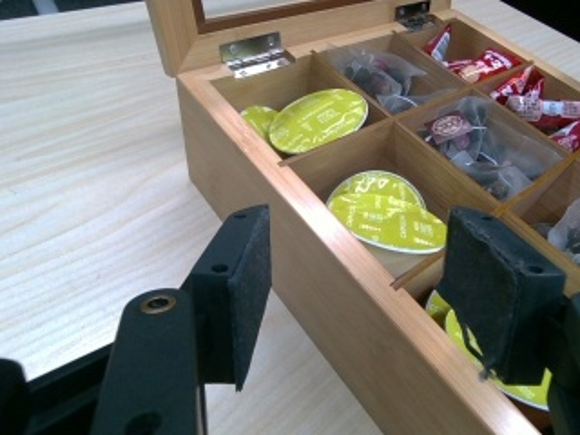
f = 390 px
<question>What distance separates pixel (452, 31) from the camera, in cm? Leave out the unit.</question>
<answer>28.9</answer>
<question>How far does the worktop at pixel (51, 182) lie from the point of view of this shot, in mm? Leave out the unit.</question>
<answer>248</answer>
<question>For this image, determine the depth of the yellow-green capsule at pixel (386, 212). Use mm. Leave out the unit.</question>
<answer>170</answer>
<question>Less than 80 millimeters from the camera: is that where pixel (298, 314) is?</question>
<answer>No</answer>
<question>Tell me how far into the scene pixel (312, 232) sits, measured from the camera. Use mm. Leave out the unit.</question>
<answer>149</answer>
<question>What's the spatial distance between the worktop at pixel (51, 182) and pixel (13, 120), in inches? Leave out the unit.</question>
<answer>2.7</answer>
